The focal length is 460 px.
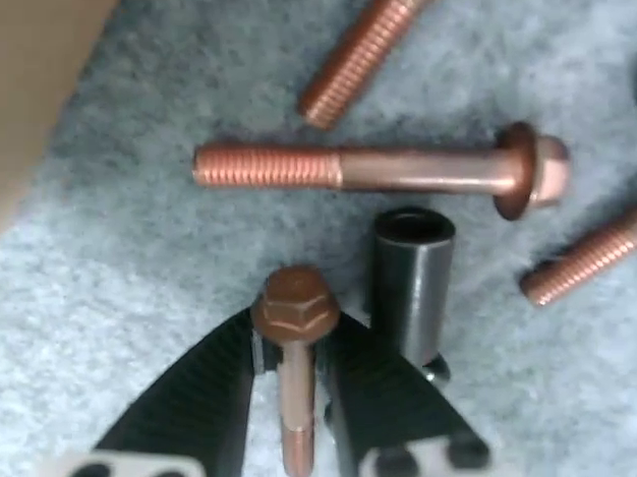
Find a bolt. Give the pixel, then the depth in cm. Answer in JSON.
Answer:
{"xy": [294, 400], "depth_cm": 10.8}

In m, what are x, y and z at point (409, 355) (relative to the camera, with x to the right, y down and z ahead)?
(0.021, 0.028, 0.109)

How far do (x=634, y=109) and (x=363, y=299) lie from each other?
2.92 inches

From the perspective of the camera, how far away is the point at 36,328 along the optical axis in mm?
116

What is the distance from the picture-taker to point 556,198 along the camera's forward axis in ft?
0.301

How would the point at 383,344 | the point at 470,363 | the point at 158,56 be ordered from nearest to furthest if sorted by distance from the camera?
the point at 158,56
the point at 383,344
the point at 470,363

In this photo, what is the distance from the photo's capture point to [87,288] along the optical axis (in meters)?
0.112

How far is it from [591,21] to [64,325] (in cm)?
13.7

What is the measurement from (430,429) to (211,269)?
6.1 centimetres

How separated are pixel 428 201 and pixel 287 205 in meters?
0.033

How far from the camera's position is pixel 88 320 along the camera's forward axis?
0.382ft

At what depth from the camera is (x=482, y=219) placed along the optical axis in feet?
0.363

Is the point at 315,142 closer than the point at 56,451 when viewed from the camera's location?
Yes

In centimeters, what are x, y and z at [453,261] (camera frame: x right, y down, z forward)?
(3.4, 0.6, 11.6)

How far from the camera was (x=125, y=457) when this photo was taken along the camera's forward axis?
0.075 m

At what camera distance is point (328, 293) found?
9.7 cm

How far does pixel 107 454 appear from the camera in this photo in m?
0.076
